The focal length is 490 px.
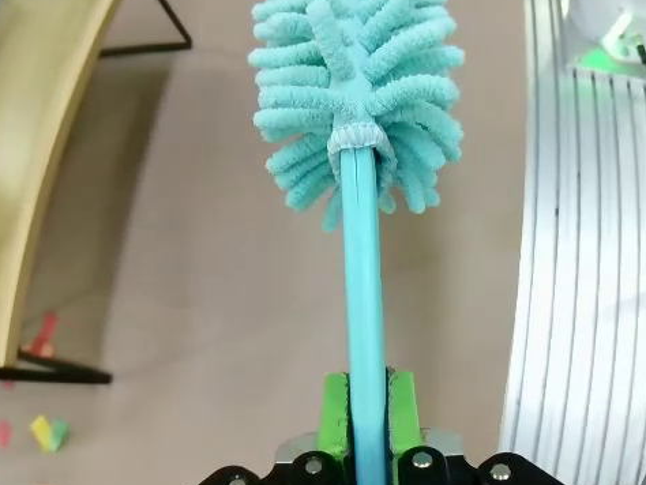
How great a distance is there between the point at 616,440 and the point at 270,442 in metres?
0.42

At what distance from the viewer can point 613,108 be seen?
614 mm

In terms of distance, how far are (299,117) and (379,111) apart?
0.90 inches

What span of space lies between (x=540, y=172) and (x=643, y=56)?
0.852 ft

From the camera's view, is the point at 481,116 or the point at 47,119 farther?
the point at 481,116

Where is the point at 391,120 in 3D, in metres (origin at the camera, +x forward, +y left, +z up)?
(0.137, -0.019, 0.035)

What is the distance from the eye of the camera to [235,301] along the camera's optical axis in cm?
47.4

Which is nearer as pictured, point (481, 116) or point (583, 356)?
point (481, 116)

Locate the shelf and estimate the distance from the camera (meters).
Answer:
(7, 198), 0.359 meters

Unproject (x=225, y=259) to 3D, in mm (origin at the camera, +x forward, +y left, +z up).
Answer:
(487, 97, -17)

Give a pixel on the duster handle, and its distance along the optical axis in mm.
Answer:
[363,308], 128 mm

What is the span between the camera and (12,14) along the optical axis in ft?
1.42

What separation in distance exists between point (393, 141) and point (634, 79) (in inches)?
26.97

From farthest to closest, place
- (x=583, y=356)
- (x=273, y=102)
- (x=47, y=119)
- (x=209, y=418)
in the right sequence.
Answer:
(x=583, y=356), (x=209, y=418), (x=47, y=119), (x=273, y=102)

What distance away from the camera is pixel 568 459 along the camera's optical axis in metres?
0.50

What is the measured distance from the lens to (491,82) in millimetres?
498

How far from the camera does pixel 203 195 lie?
20.07 inches

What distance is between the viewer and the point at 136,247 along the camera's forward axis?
0.51 m

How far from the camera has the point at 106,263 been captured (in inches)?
20.04
